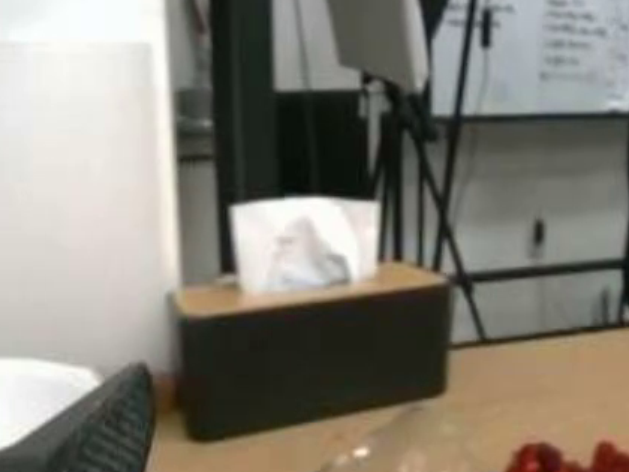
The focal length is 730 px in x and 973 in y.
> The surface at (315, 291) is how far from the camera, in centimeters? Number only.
62.9
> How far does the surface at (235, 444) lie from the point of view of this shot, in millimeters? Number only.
583
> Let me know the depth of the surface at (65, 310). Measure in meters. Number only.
0.642
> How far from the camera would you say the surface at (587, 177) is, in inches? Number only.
110.2
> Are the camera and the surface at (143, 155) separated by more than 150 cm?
no
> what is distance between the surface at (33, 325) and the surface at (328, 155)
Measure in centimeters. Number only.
196.4
